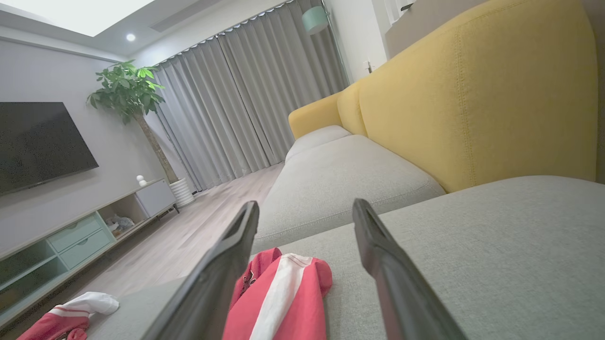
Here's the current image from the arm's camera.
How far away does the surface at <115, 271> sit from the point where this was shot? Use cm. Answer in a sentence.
The distance from the camera to the surface at <115, 271> is 182.2 centimeters.
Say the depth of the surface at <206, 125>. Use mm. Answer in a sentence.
The surface at <206, 125> appears at a camera distance of 3662 millimeters.
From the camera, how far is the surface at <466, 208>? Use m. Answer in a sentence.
In camera coordinates, the surface at <466, 208> has a depth of 0.360 meters.
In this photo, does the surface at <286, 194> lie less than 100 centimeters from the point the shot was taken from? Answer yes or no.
Yes.
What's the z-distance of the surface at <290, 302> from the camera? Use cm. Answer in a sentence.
The surface at <290, 302> lies at roughly 24.9 centimeters from the camera.
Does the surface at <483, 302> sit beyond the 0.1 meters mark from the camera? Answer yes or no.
Yes.
